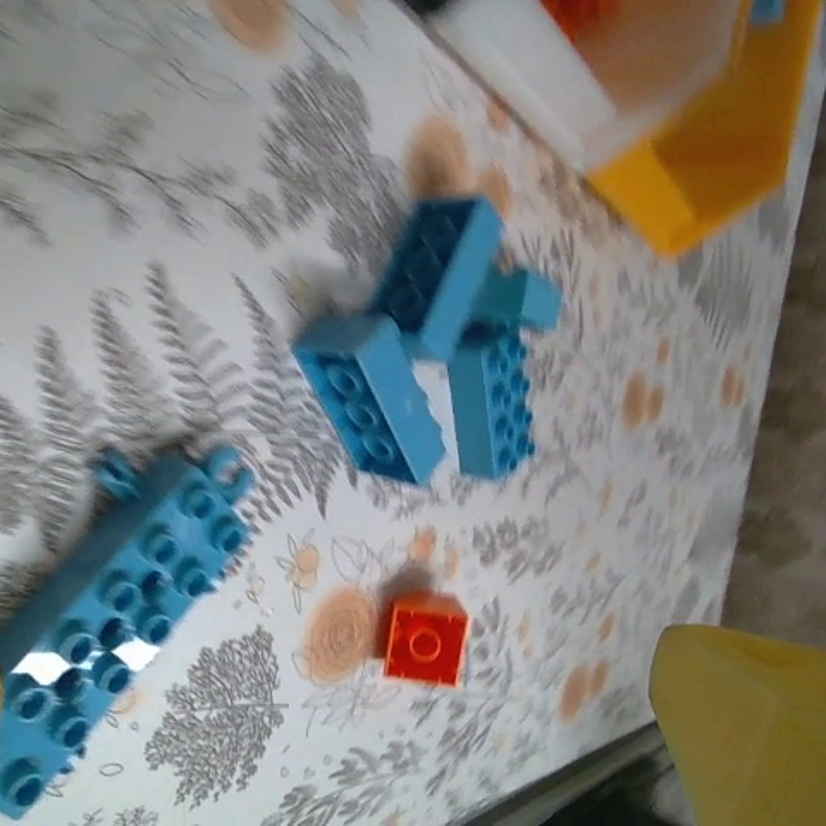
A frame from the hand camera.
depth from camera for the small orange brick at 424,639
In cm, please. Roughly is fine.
28 centimetres

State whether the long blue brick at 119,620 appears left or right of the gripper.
left

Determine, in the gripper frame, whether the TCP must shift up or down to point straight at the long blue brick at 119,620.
down

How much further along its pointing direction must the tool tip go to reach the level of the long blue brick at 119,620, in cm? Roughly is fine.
7 centimetres

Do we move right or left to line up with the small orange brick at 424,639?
right

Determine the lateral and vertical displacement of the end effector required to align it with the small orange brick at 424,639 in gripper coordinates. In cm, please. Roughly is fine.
4 centimetres to the right, 14 centimetres down

